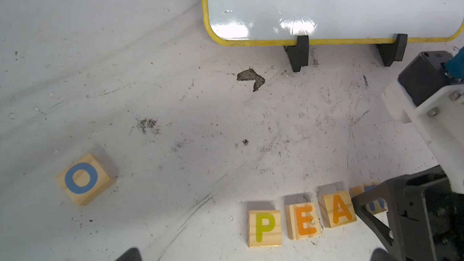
### Grasp planning: width of the orange-lettered block at (x=303, y=222)? Tell me briefly.
Somewhere near 1.2in.

### What depth would a depth sensor at the camera report for the orange-lettered block at (x=303, y=222)? Tell me briefly.
Maybe 8.5in.

